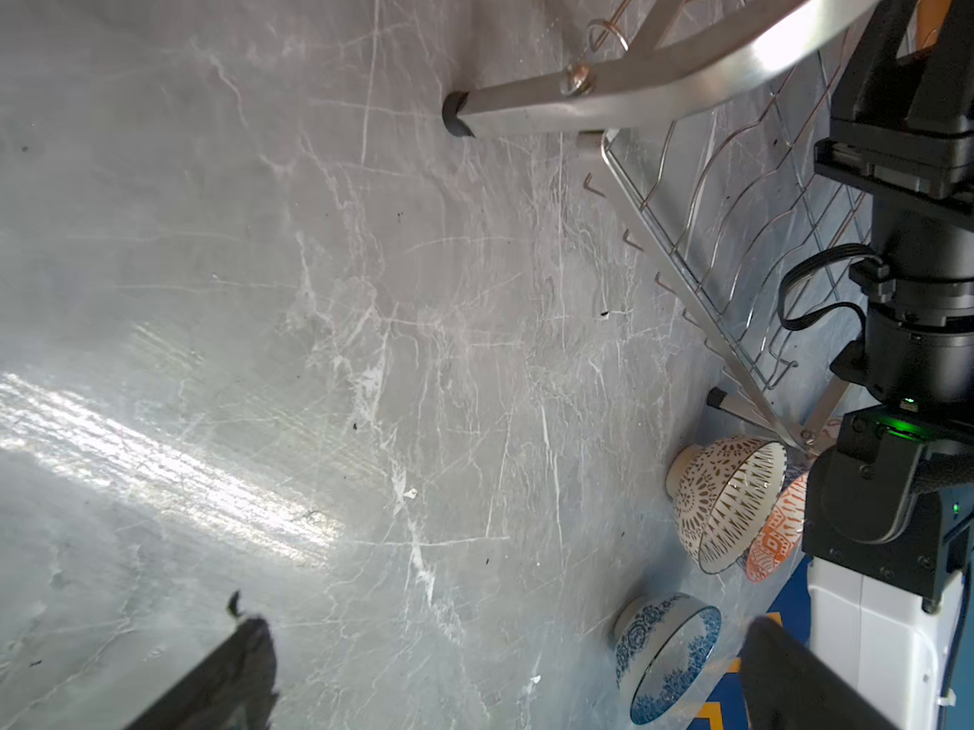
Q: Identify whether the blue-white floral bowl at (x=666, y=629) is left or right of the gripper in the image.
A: right
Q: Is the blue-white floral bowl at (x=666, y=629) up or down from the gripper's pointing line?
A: down
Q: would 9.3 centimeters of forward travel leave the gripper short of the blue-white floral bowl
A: yes
